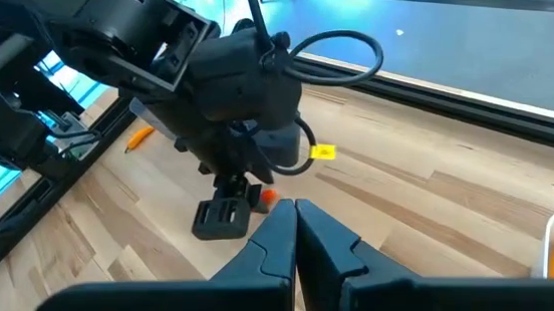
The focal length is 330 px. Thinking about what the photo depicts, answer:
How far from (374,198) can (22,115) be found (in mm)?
525

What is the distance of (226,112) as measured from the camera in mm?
248

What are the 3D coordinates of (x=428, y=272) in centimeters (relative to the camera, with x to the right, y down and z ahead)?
(14.1, 11.0, 30.8)

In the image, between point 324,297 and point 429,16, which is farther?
point 429,16

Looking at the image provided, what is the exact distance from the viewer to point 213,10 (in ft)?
9.05

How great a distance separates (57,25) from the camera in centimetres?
20.7

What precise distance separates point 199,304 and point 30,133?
1.978ft

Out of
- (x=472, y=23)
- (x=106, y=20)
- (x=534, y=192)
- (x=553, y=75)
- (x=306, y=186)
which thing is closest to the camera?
(x=106, y=20)

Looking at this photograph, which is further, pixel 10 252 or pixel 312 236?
pixel 10 252

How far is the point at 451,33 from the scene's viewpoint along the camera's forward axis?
1627 millimetres

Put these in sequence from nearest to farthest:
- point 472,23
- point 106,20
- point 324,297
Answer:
point 324,297, point 106,20, point 472,23

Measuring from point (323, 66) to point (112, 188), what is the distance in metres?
0.40

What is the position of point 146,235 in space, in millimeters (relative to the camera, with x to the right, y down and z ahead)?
(-188, 114, 460)

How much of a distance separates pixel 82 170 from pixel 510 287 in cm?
68.4

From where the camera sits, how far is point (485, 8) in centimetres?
163.8

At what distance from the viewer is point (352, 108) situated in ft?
1.47

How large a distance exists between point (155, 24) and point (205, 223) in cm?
17.6

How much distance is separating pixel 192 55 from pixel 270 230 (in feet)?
0.64

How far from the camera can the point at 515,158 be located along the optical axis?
0.34 meters

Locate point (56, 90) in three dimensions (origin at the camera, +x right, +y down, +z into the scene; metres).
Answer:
(-0.561, -0.164, 0.808)

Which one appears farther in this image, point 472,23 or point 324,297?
point 472,23

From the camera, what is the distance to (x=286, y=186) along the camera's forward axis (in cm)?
41.9

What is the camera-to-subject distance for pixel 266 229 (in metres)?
0.08
